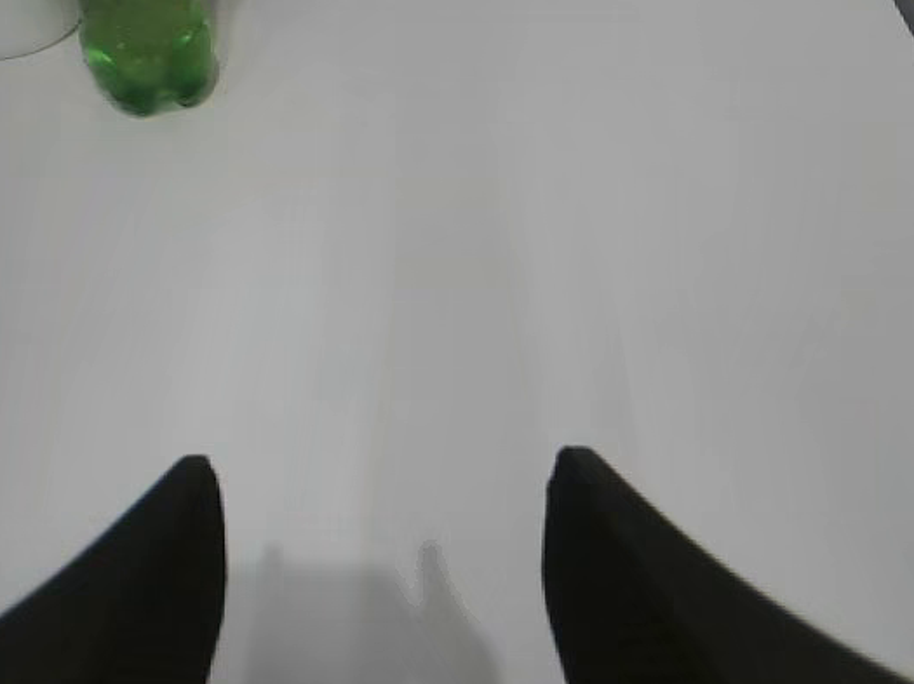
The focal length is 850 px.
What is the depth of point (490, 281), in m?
0.356
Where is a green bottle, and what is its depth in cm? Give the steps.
Pixel: (145, 28)
Edge pixels: (80, 40), (205, 16)
Span in the image = sqrt((205 - 80)**2 + (40 - 16)**2) = 127 px
Real span ~ 5.5 cm
Depth = focal length * real span / span in the image = 850 * 5.5 / 127 = 36.8 cm
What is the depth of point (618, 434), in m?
0.318
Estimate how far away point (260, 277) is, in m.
0.352
